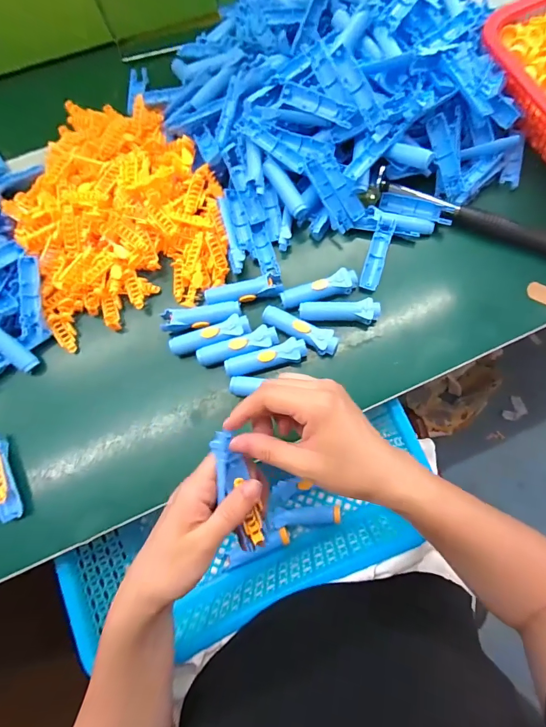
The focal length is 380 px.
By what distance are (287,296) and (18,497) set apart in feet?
0.996

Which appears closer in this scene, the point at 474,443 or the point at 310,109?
the point at 310,109

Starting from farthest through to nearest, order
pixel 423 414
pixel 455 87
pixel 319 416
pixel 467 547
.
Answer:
pixel 423 414 → pixel 455 87 → pixel 467 547 → pixel 319 416

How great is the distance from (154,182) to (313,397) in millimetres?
291

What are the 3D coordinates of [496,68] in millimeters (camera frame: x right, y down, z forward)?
(239, -315, 366)

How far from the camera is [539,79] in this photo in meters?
0.360

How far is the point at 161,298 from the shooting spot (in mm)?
414

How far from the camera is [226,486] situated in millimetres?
278

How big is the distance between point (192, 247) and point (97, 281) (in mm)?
101

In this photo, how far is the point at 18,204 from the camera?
16.75 inches

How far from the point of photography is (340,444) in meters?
0.239

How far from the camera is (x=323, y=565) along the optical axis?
0.363m

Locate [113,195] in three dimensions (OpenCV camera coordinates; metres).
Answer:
(-0.165, -0.178, 0.412)

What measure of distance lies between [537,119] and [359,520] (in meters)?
0.478

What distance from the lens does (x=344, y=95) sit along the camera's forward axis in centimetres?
35.1

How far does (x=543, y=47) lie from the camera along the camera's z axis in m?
0.365

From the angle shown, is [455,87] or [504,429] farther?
[504,429]

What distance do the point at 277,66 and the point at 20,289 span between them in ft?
1.139

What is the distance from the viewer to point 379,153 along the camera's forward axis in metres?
0.354

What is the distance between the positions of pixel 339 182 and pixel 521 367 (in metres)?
0.956

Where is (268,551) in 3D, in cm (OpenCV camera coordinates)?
(-0.1, 20.7, 42.5)

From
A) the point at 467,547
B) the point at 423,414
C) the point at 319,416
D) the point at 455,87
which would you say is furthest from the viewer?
the point at 423,414

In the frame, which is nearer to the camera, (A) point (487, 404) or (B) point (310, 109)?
(B) point (310, 109)
